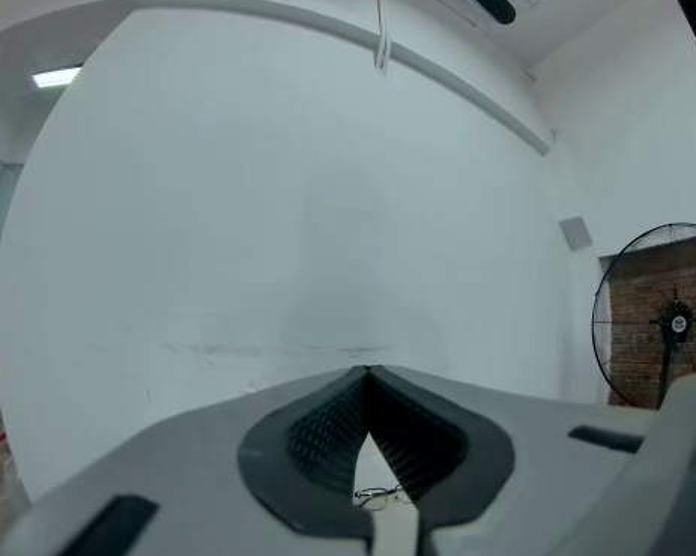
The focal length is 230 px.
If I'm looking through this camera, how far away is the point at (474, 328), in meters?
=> 0.661 meters
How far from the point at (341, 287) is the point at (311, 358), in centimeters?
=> 17.3 centimeters
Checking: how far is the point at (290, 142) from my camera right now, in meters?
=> 0.515 meters
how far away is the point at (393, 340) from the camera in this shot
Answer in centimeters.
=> 56.1 centimeters
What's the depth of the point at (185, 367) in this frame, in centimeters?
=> 40.5 centimeters
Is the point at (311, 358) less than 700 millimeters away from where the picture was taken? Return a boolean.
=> true
